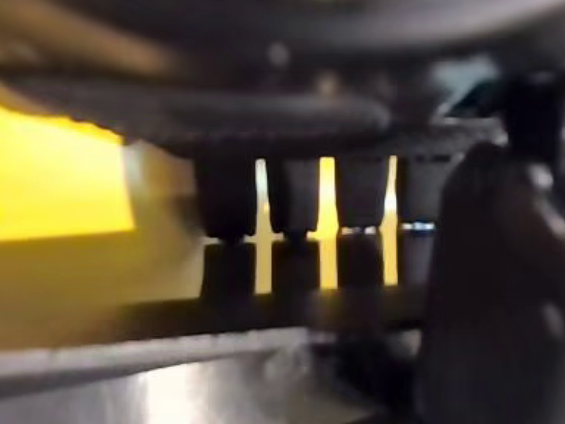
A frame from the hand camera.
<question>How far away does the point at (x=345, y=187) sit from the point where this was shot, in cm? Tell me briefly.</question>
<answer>Along the camera's viewing axis, the point at (x=345, y=187) is 11.4 cm out.</answer>
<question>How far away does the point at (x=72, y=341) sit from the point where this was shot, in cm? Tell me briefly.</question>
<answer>Along the camera's viewing axis, the point at (x=72, y=341) is 7.2 cm out.</answer>
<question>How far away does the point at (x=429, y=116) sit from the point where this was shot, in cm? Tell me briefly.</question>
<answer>Along the camera's viewing axis, the point at (x=429, y=116) is 6.0 cm out.</answer>
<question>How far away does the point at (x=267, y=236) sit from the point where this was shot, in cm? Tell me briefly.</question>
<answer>Along the camera's viewing axis, the point at (x=267, y=236) is 12.2 cm out.</answer>
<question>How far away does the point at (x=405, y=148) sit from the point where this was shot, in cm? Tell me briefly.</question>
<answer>Along the camera's viewing axis, the point at (x=405, y=148) is 8.0 cm out.</answer>
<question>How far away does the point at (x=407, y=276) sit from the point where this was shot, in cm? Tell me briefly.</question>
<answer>Along the camera's viewing axis, the point at (x=407, y=276) is 10.8 cm out.</answer>
